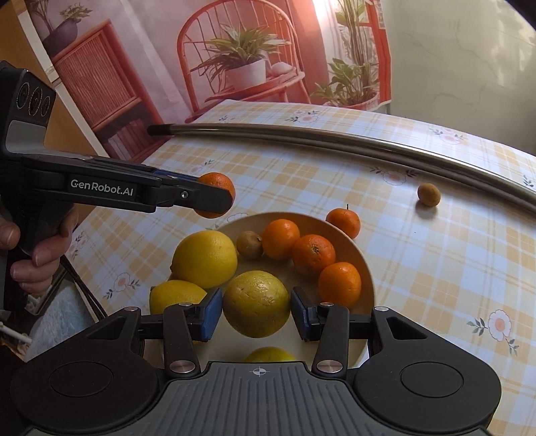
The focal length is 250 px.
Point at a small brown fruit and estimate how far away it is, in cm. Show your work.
Pixel: (248, 241)
Edge pixels: (246, 231), (251, 260)
Span in pixels = sqrt((251 - 246)^2 + (260 - 231)^2) = 29 px
Real span: about 3.0 cm
Distance = focal length * real span / span in pixels = 250 * 3.0 / 29 = 25.9 cm
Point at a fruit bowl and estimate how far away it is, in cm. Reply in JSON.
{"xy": [227, 345], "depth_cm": 21.1}
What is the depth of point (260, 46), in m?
0.653
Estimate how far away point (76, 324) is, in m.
0.297
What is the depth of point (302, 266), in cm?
21.7
